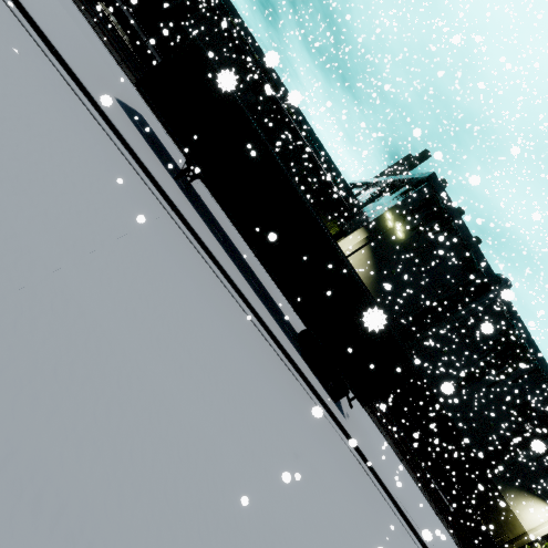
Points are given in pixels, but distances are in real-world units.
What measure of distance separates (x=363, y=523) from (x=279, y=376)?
14.5 ft

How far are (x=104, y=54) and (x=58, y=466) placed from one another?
1936 cm

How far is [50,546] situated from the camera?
282cm

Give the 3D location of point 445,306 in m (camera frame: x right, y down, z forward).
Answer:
(16.86, 3.09, 35.37)

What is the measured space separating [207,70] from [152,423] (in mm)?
11972

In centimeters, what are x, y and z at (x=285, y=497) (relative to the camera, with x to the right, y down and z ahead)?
(20, 418, 679)

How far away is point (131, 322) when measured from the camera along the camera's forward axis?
561 cm

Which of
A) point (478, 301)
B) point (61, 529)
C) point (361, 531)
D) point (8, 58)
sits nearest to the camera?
point (61, 529)

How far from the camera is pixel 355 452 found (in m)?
14.0

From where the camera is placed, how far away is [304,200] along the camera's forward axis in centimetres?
1319

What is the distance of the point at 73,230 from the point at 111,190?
2655mm

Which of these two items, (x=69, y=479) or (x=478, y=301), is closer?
(x=69, y=479)

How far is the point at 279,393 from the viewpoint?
10.2 meters

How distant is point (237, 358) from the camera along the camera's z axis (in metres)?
8.86

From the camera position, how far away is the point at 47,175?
5.92 m

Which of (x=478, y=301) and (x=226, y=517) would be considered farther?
(x=478, y=301)

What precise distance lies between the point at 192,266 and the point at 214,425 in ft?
16.3

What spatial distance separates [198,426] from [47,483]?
8.87ft

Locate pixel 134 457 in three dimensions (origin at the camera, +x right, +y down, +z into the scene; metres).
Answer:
(-1.59, 2.09, 4.08)

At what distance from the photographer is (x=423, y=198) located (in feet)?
108

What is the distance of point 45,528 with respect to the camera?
2868mm

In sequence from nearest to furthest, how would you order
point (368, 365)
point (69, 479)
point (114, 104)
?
point (69, 479) → point (114, 104) → point (368, 365)

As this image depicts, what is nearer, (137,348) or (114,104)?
(137,348)
